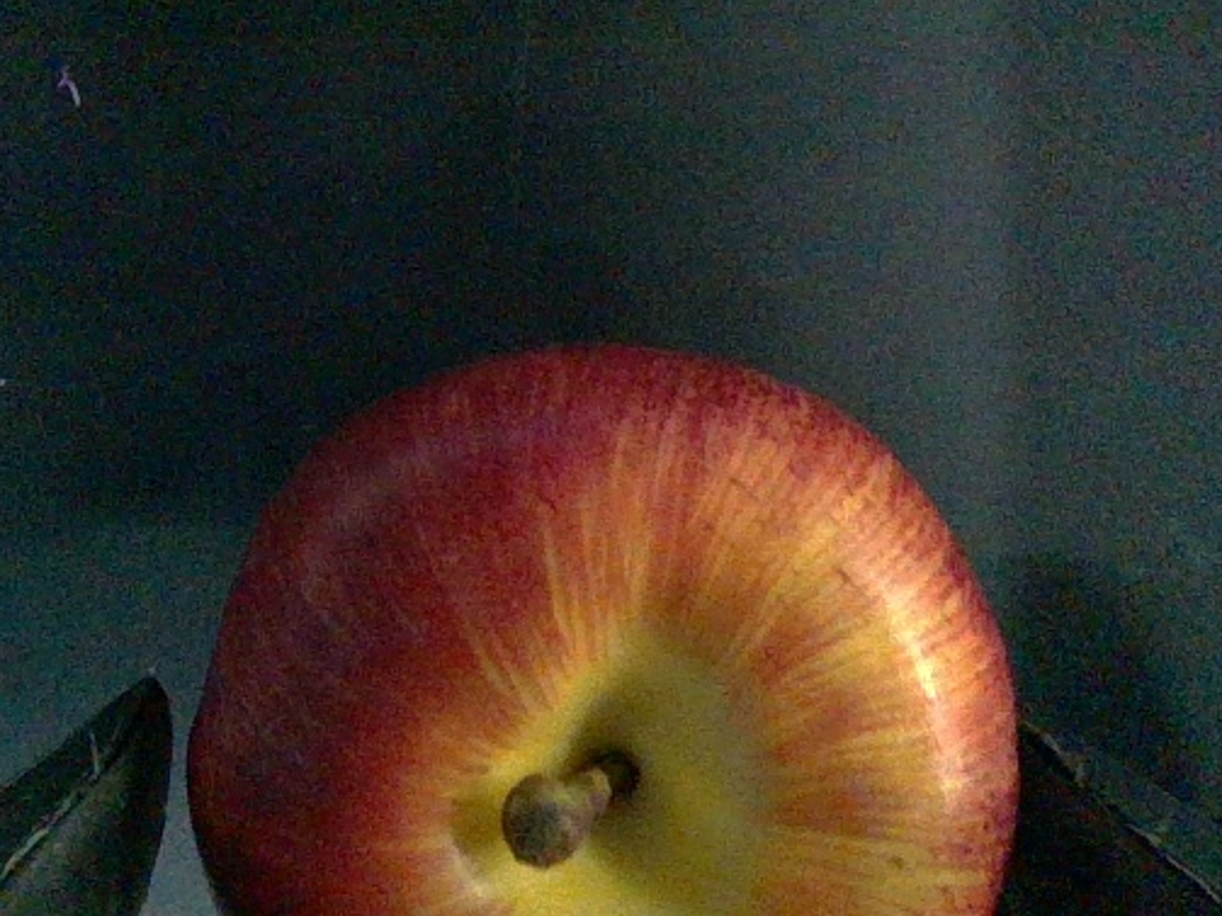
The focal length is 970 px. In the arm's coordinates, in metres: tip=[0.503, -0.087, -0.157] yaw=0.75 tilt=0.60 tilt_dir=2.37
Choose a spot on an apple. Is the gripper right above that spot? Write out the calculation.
Apple: pixel (443, 615)
Where the gripper would land: (564, 722)
Error right in the image ≈ -0.010 m
Error up in the image ≈ 0.012 m
Image right, in the arm's axes = (cos(yaw), sin(yaw)) = (cos(0.75), sin(0.75)) = (0.732, 0.682)
Image up, in the arm's axes = (-sin(yaw), cos(yaw)) = (-0.682, 0.732)
Move = error right × image right + error up × image up = -0.010 × (0.732, 0.682) + 0.012 × (-0.682, 0.732) = (-0.016, 0.002) m
New position = tip + move = (0.503, -0.087) + (-0.016, 0.002) = (0.487, -0.085) m
Distance to move = √((-0.016)² + 0.002²) = 0.016 m
Lined up (within 0.02 m)? 0.016 < 0.02, so yes
